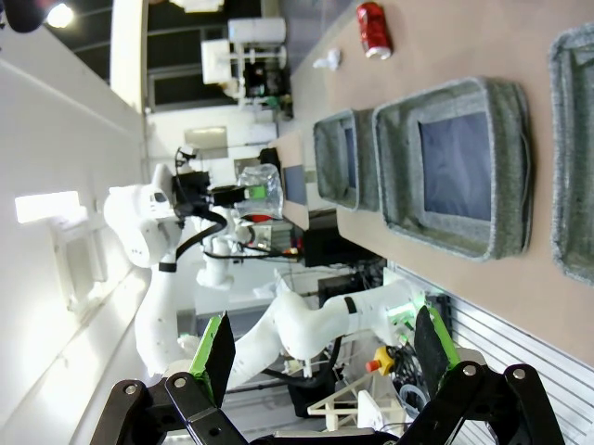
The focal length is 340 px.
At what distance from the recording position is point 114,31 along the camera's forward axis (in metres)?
4.750

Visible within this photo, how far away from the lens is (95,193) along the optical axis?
321.6 centimetres

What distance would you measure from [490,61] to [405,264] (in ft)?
1.471

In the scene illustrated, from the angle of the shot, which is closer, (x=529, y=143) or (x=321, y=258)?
(x=529, y=143)

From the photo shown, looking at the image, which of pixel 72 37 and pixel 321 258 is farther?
pixel 72 37

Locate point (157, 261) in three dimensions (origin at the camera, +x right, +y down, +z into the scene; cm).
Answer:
(-30.0, 6.5, 71.3)

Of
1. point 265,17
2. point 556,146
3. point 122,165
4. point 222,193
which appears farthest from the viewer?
point 265,17

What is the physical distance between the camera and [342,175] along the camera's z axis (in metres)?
0.945

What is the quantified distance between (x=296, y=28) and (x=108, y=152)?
2.902 metres

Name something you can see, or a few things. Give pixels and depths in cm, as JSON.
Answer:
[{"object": "wad", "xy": [324, 61], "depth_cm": 88.7}]

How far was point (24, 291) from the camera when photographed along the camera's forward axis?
164.3cm

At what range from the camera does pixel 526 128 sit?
1.065ft

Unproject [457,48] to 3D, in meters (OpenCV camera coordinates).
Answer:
(0.248, -0.279, 0.420)

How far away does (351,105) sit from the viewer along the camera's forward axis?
33.53 inches

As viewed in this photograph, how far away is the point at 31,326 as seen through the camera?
1630 mm

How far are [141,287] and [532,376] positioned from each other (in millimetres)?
4995

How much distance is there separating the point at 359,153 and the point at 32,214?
7.541 ft

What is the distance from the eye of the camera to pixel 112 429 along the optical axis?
80mm
